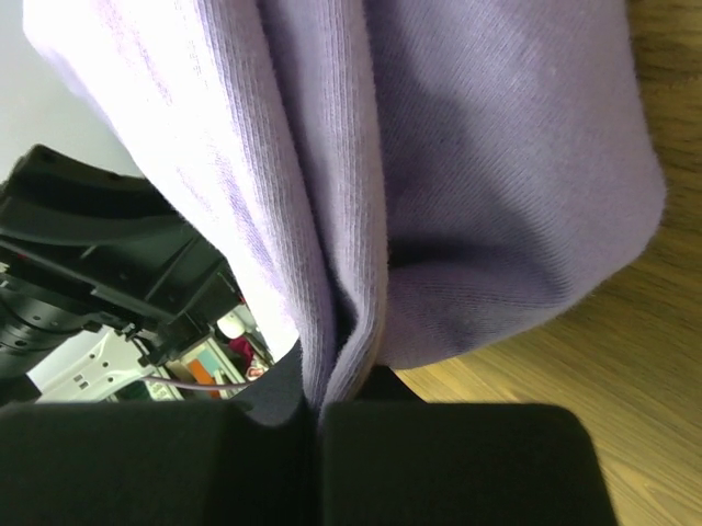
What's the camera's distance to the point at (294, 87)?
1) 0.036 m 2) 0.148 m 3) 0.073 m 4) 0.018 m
3
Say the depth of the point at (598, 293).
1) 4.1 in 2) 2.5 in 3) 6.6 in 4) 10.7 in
1
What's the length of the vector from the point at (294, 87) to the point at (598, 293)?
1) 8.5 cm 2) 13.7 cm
1
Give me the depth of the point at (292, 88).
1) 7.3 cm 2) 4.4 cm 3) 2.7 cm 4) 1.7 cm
1
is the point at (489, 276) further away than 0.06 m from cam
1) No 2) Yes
2
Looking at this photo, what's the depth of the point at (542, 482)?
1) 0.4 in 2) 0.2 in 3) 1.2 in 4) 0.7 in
3
